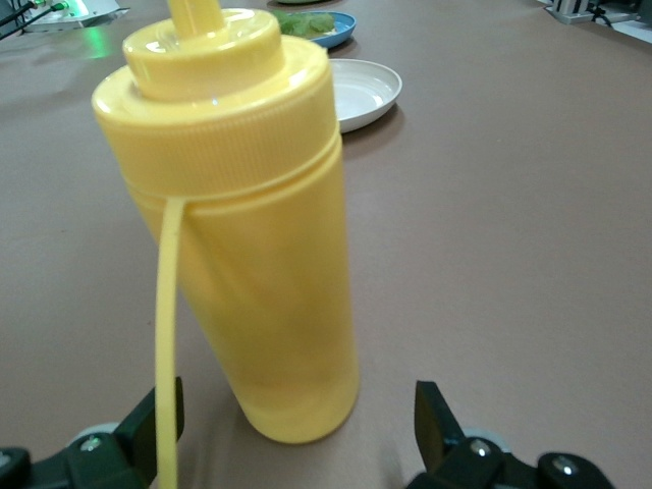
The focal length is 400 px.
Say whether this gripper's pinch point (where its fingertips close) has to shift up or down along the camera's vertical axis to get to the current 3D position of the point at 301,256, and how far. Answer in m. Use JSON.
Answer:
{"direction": "up", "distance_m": 0.057}

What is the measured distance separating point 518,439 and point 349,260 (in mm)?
145

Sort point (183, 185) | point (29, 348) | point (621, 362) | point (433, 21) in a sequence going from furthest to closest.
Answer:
point (433, 21)
point (29, 348)
point (621, 362)
point (183, 185)

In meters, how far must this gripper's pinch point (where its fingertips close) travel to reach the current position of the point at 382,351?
0.07

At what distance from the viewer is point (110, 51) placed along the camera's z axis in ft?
2.51

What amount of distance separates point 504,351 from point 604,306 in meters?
0.07

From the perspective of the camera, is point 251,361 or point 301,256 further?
point 251,361

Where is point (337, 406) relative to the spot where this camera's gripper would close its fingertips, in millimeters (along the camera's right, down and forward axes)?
(15, 14, 17)

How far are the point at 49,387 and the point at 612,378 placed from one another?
306mm

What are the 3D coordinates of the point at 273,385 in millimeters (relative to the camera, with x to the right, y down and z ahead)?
(-21, 55, 154)

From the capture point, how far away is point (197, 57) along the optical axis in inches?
3.20

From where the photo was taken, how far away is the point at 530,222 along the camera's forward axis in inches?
11.37

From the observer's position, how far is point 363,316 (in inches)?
9.47

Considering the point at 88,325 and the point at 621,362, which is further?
the point at 88,325

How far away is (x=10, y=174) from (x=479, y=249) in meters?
0.48

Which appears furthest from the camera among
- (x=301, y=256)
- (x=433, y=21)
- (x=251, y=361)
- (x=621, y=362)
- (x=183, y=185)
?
(x=433, y=21)

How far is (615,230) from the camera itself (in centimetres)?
27.4

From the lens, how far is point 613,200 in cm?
29.9

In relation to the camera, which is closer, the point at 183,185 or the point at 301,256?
the point at 183,185

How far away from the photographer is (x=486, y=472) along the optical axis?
95 millimetres

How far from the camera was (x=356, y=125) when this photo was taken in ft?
1.31

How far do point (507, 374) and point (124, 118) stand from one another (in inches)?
8.08

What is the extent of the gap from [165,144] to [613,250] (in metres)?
0.29

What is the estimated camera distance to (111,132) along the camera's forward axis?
0.292 ft

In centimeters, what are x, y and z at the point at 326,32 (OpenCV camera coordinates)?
(-0.3, -36.0, 65.8)

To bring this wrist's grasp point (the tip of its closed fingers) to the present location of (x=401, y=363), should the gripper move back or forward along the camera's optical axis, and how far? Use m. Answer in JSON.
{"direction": "forward", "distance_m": 0.051}

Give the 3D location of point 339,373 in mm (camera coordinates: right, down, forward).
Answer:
(5, 54, 169)
